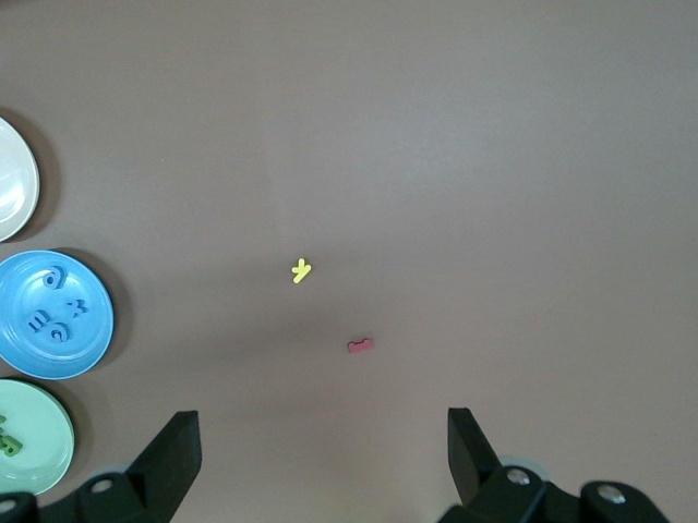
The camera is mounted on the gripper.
**Question:** From the camera, how far is the blue plate seen at [96, 328] (cm)? Roughly is fine. Digits only.
**Answer:** 64

**Question:** From the camera, how far is the spot at [350, 413] (cm)? Roughly is fine. Digits only.
**Answer:** 66

**Question:** From the camera, how far is the spot at [218, 112] (cm)? Roughly is fine. Digits only.
**Answer:** 59

**Question:** From the camera, how far is the spot at [510, 332] (cm)? Roughly is fine. Digits only.
**Answer:** 63

